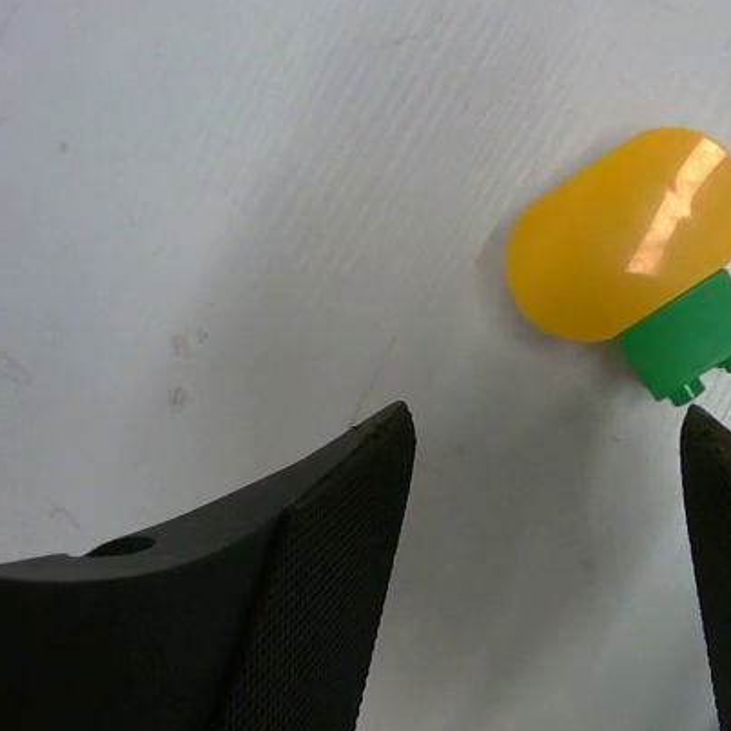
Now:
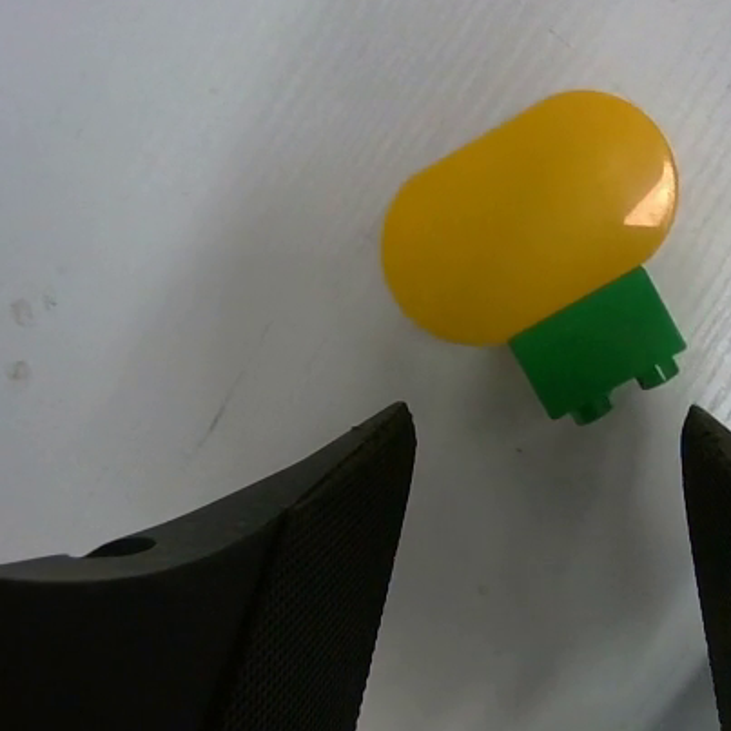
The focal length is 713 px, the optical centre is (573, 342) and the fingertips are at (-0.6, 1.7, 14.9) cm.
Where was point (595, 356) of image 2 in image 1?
[688, 347]
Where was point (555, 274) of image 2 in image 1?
[653, 279]
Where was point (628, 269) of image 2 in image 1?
[713, 271]
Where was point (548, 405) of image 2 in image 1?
[652, 389]
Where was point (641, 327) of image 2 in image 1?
[725, 319]
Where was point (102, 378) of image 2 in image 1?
[248, 397]
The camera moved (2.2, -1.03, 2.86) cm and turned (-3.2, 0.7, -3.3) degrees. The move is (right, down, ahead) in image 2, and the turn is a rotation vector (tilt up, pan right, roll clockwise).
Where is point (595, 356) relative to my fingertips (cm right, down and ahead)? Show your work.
Same point in image 1: (688, 347)
Lens distortion: small
With the camera's turn undone = (688, 347) rotated by (3.2, -0.7, 3.3) degrees = (680, 314)
Disparity in x = 680 - 595 = 85 px
Pixels from centre = 680 - 573 = 107 px
Depth = (focal length * move right - pixels from centre * move ahead) / disparity = (713 * 2.2 - 107 * 2.86) / 85 = (1568.6 - 306.02) / 85 = 1262.58 / 85 = 14.9 cm
Right of the camera = (x - centre x) * depth / focal length = (595 - 573) * 14.9 / 713 = 0.5 cm
Down from the camera = (y - centre y) * depth / focal length = (356 - 342) * 14.9 / 713 = 0.3 cm
From the fingertips = (right, down, depth) - fingertips = (0.5, 0.3, 14.9) - (-0.6, 1.7, 14.9) = (1.1, -1.4, 0.0) cm
Between the fingers? maybe
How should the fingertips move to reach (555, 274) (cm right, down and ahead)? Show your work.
Same point in image 1: (653, 279)
Lens distortion: small
With the camera's turn undone = (653, 279) rotated by (3.2, -0.7, 3.3) degrees = (649, 243)
Disparity in x = 649 - 555 = 94 px
Pixels from centre = 649 - 573 = 76 px
Depth = (focal length * move right - pixels from centre * move ahead) / disparity = (713 * 2.2 - 76 * 2.86) / 94 = (1568.6 - 217.36) / 94 = 1351.24 / 94 = 14.4 cm
Right of the camera = (x - centre x) * depth / focal length = (555 - 573) * 14.4 / 713 = -0.4 cm
Down from the camera = (y - centre y) * depth / focal length = (274 - 342) * 14.4 / 713 = -1.4 cm
From the fingertips = (right, down, depth) - fingertips = (-0.4, -1.4, 14.4) - (-0.6, 1.7, 14.9) = (0.2, -3.1, -0.5) cm
Between the fingers? no
